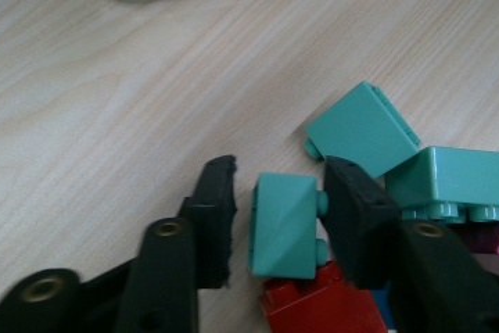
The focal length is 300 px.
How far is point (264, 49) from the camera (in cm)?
14.5
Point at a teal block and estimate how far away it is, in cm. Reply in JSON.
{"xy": [361, 132], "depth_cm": 11.0}
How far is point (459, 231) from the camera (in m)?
0.118
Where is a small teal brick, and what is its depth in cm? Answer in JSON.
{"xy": [455, 185], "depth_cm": 10.0}
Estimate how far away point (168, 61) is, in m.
0.140
